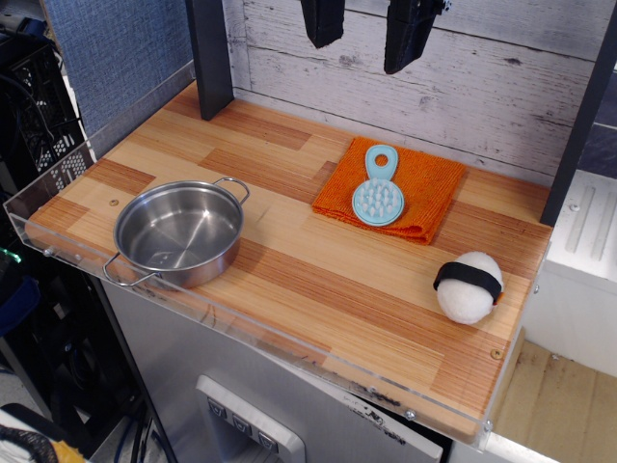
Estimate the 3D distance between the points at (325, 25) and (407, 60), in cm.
5.8
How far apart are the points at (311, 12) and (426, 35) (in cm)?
6.9
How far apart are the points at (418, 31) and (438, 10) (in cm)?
3.0
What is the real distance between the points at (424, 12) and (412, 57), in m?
0.037
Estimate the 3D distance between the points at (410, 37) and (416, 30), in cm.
2.2
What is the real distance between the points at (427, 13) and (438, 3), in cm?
0.9
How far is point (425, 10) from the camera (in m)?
0.307
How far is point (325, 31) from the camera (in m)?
0.363
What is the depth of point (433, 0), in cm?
30.1
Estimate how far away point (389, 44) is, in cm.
32.3
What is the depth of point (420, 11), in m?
0.309
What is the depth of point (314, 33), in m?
0.357
